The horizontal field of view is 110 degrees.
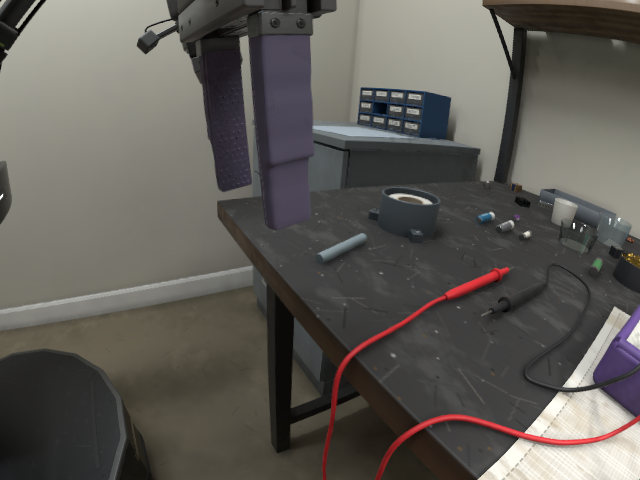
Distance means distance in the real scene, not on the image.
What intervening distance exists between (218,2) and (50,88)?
120.5cm

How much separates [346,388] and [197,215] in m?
0.896

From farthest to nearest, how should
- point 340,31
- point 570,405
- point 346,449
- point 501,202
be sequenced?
point 340,31
point 346,449
point 501,202
point 570,405

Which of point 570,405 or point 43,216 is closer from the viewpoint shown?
point 570,405

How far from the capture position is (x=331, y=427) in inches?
9.36

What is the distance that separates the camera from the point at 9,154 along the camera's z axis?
79.9 cm

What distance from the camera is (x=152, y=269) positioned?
128.3 centimetres

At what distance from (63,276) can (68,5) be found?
1.046 meters

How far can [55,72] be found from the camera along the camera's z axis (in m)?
0.793

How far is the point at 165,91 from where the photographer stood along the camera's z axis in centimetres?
104.4

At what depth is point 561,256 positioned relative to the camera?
39.5 centimetres

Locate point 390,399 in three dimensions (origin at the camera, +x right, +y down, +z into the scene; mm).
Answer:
(43, 97, 183)

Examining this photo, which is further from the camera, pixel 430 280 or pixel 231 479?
pixel 231 479

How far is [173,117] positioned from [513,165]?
116.8 centimetres

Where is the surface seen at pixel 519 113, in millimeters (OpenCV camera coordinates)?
(574, -364, 789)

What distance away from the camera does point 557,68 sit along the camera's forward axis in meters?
0.648

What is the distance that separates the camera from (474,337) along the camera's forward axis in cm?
23.4

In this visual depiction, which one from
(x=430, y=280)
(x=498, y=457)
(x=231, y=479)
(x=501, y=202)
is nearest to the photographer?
(x=498, y=457)

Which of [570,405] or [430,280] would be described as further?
[430,280]

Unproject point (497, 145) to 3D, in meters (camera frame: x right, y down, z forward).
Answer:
(0.536, -0.286, 0.878)

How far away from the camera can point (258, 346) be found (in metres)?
1.179

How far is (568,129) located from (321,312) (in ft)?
2.781

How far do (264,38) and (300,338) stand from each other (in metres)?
0.974
